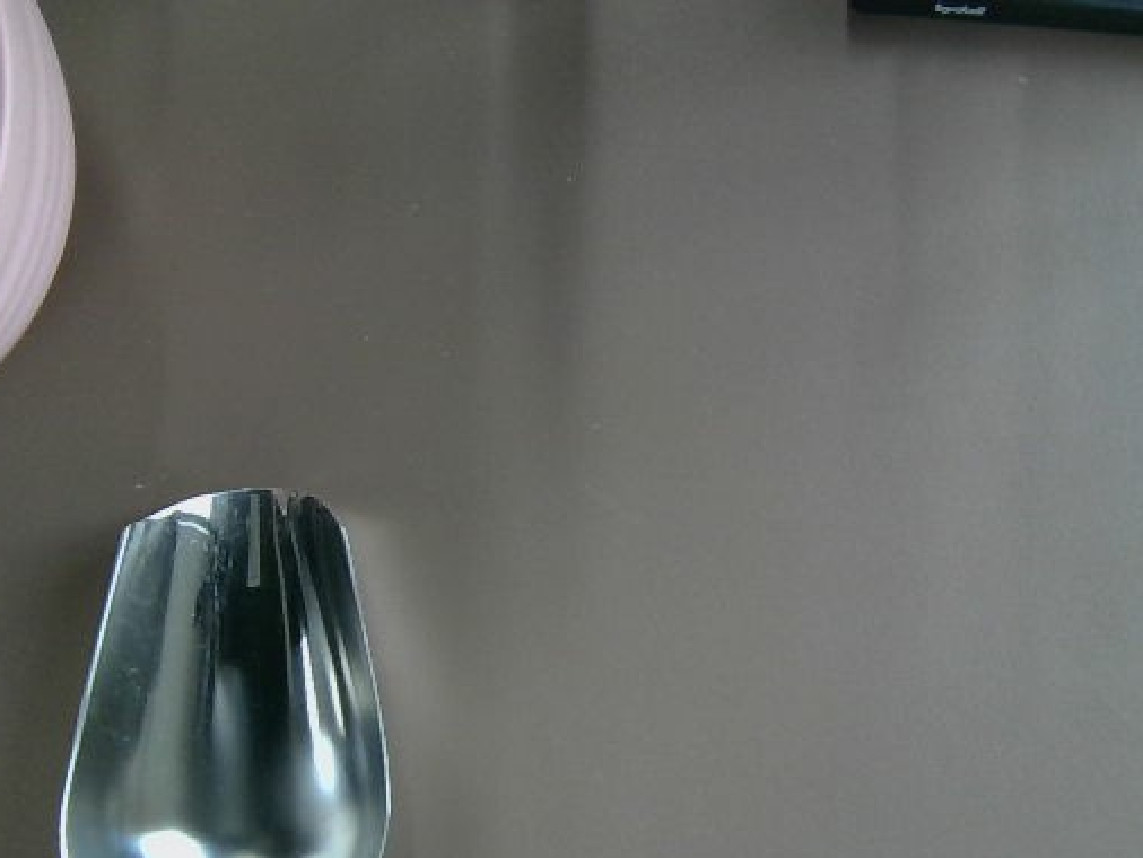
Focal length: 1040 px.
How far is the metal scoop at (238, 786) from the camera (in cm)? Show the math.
Real size ~ 9.7 cm
Edge pixels: (70, 758), (389, 811)
Size in the image = sqrt((389 - 70)**2 + (811 - 758)**2) = 323 px
Distance from the camera = focal length * real size / size in the image = 1040 * 9.7 / 323 = 31.2 cm
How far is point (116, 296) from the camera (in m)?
0.340
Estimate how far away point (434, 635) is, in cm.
34.4
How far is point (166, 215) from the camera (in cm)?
33.9
